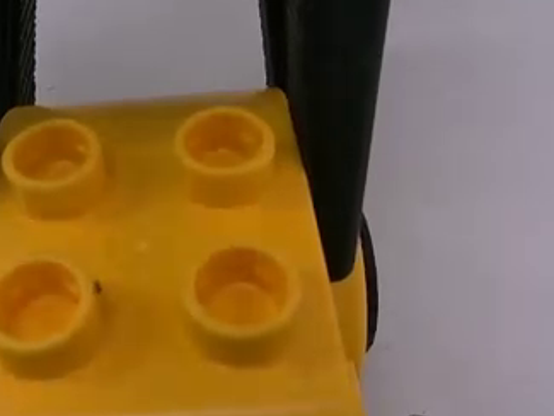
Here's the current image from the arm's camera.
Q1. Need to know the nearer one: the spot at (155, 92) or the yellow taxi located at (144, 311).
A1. The yellow taxi located at (144, 311) is nearer.

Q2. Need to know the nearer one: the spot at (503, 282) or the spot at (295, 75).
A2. The spot at (295, 75) is nearer.

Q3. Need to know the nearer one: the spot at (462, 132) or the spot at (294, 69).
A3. The spot at (294, 69) is nearer.

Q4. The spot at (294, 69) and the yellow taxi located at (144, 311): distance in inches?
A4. approx 1.1 inches

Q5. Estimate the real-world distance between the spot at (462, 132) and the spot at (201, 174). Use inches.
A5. 4.0 inches or so.

